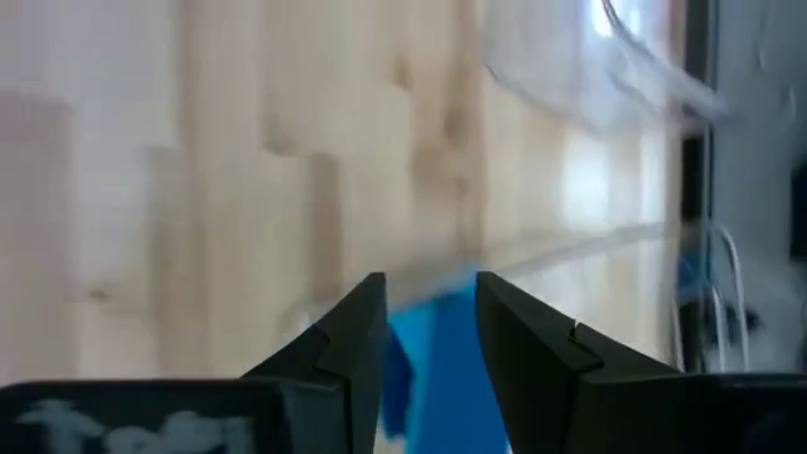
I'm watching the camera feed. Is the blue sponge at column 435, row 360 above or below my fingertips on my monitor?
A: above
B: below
B
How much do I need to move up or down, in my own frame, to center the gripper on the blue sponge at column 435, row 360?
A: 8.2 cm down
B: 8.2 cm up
A
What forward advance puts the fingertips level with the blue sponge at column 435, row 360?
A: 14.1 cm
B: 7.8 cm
B
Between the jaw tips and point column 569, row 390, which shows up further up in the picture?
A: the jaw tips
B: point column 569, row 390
A
